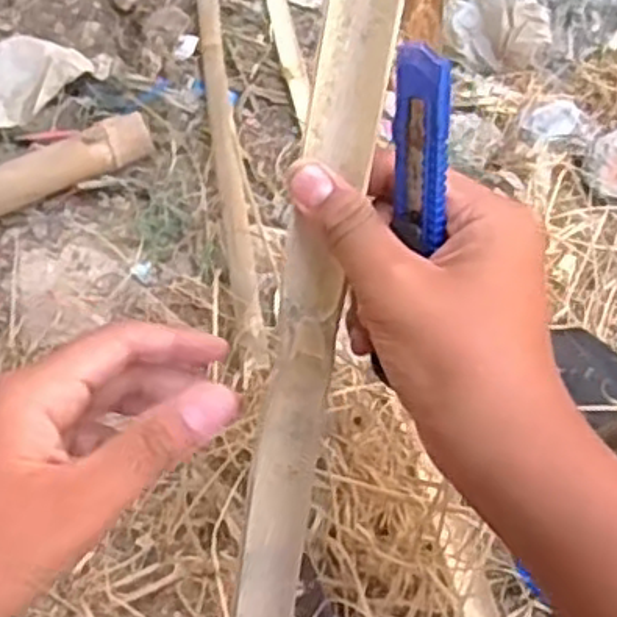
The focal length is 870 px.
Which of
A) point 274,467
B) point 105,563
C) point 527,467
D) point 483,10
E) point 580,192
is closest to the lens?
point 527,467

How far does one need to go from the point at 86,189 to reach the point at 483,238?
2.288 feet

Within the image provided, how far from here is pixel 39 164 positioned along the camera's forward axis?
0.929 meters

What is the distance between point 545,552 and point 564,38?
0.836 meters

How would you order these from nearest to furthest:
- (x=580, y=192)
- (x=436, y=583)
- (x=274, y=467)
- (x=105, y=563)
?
(x=274, y=467)
(x=436, y=583)
(x=105, y=563)
(x=580, y=192)

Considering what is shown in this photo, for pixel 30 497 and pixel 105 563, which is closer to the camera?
pixel 30 497

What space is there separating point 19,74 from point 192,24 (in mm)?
206

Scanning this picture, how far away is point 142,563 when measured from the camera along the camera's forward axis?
0.773m

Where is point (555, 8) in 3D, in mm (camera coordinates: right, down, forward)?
(288, -350, 990)

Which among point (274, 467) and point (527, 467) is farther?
point (274, 467)

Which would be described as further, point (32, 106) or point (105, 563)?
point (32, 106)

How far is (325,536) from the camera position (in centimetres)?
73.4

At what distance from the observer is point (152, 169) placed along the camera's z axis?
0.946 m

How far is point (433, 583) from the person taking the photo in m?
0.694

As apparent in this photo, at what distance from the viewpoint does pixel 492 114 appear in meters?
0.966

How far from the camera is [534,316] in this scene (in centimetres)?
29.9

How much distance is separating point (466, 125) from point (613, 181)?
169 mm

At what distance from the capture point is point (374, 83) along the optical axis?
327mm

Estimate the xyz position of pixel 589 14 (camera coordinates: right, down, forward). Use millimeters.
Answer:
(325, -339, 978)

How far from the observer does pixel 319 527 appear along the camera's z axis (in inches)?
29.07

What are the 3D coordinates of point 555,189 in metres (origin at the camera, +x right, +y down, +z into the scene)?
(0.261, -0.126, 0.905)

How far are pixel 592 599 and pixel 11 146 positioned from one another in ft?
2.844

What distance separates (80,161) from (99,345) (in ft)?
2.073
